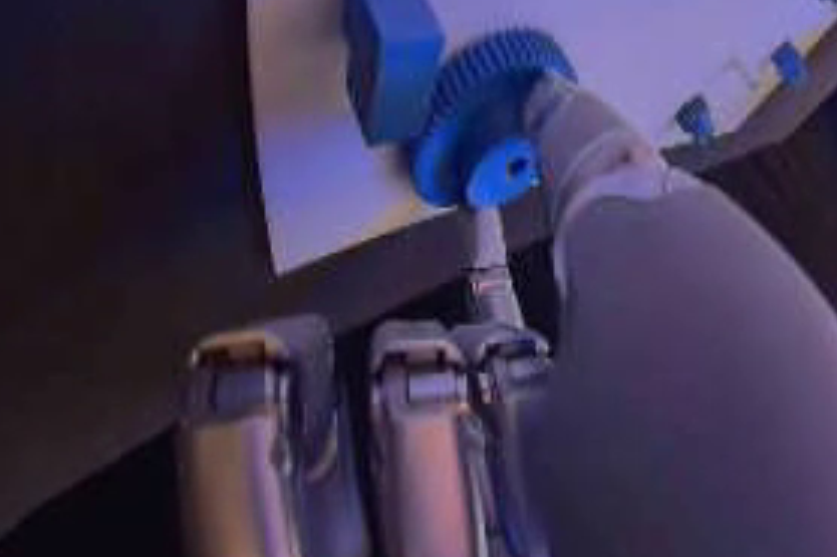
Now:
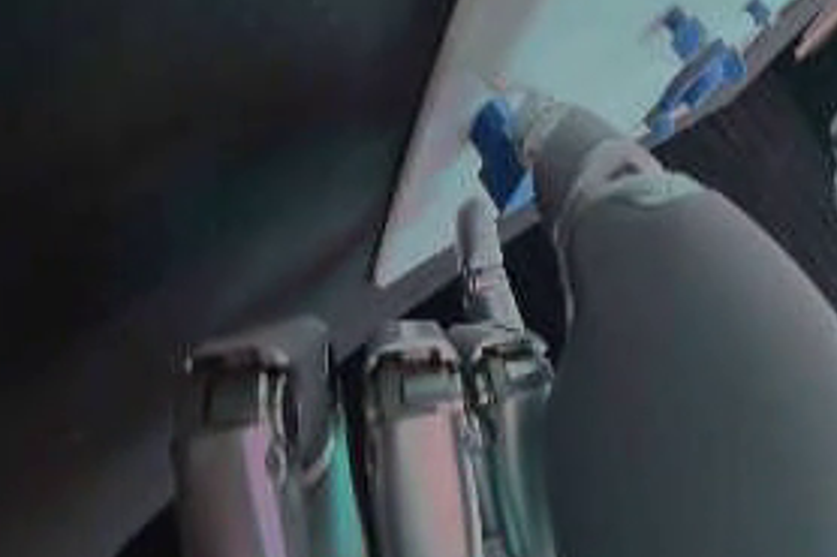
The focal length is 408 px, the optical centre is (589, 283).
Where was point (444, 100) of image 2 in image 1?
out of view
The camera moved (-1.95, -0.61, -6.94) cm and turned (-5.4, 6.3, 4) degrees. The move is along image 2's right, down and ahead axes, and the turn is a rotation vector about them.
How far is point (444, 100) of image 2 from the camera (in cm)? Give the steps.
In image 1: out of view, so can't triangulate
Depth ≈ 10.7 cm
